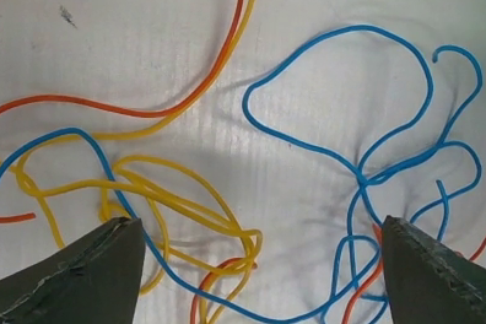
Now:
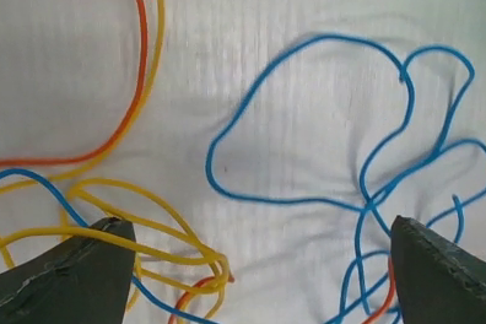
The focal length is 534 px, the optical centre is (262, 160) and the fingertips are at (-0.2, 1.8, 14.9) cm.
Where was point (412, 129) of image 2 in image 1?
[418, 127]
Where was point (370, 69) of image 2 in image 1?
[393, 67]
